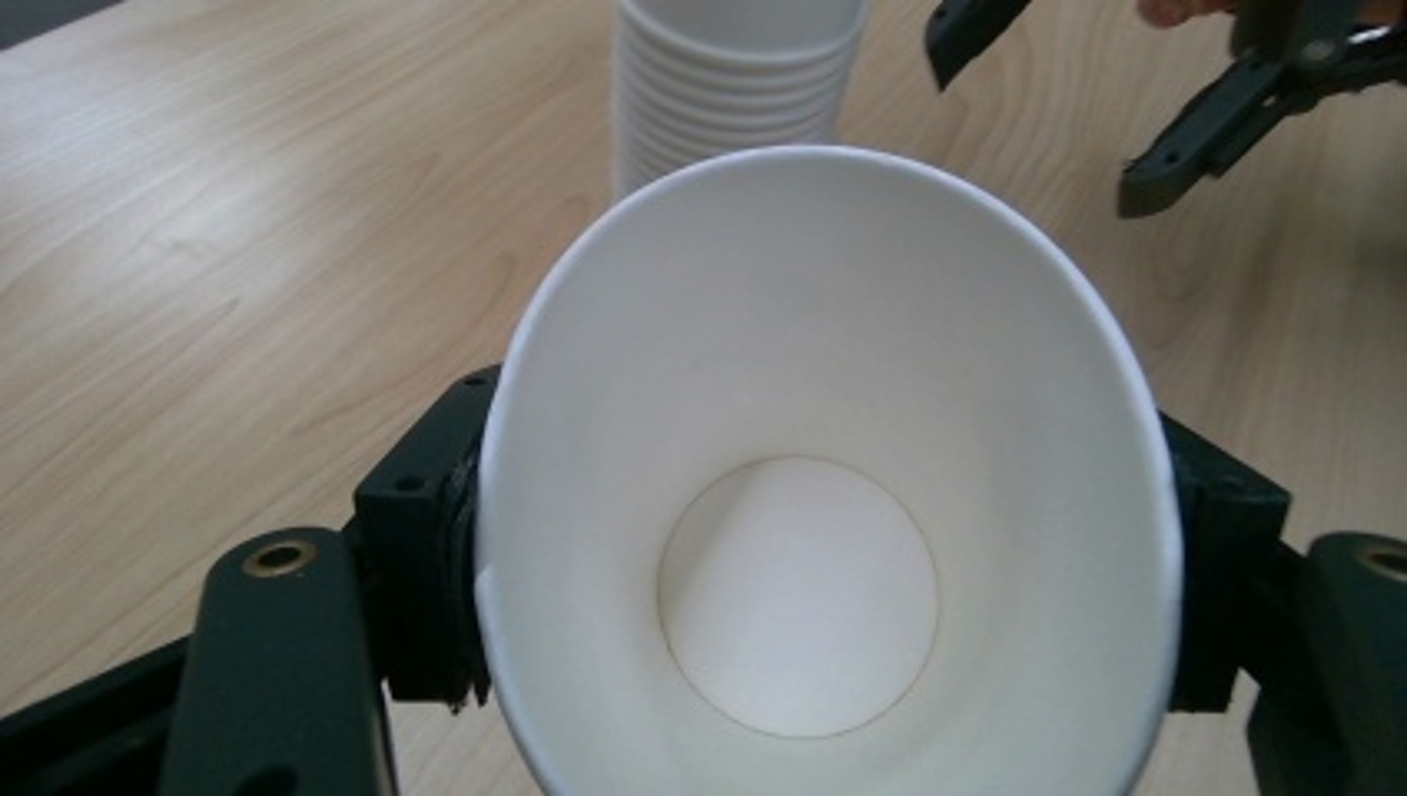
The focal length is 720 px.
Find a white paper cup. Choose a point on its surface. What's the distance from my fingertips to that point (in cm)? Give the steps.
Where the fingertips would meet: at (765, 446), depth ≈ 11.4 cm
White paper cup: at (827, 585), depth ≈ 11.4 cm
Forward = object depth - fingertip depth = 11.4 - 11.4 = 0.0 cm
Right of the fingertips ≈ 1.0 cm
Down from the fingertips ≈ 2.2 cm
Distance = √(forward² + right² + down²) = √(0.0² + 1.0² + 2.2²) = 2.4 cm
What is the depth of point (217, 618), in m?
0.06
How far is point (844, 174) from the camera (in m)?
0.08
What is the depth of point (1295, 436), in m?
0.27
